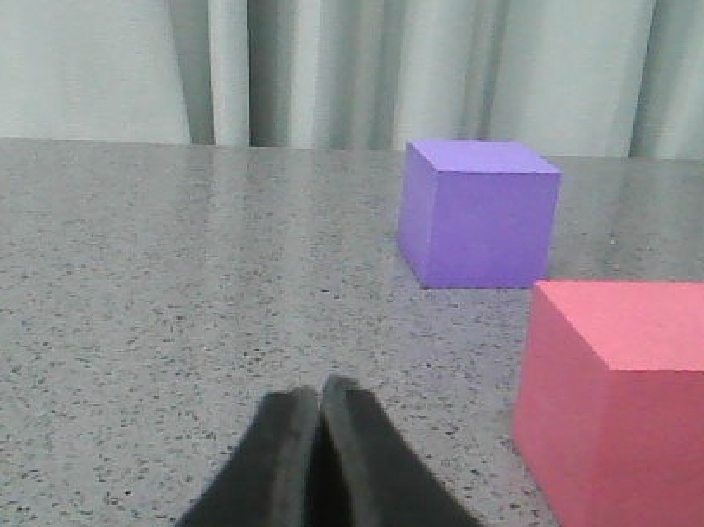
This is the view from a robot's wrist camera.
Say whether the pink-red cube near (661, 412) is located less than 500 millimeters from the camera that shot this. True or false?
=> True
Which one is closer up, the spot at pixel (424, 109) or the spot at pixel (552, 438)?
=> In this photo, of the spot at pixel (424, 109) and the spot at pixel (552, 438), the one closer to the camera is the spot at pixel (552, 438).
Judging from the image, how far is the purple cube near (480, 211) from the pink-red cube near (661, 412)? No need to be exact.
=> A string stretched from the purple cube near (480, 211) to the pink-red cube near (661, 412) would measure 185 millimeters.
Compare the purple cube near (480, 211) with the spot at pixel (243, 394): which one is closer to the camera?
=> Of the purple cube near (480, 211) and the spot at pixel (243, 394), the shallower in depth is the spot at pixel (243, 394).
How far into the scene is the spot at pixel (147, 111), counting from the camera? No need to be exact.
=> The camera is separated from the spot at pixel (147, 111) by 633 millimeters.
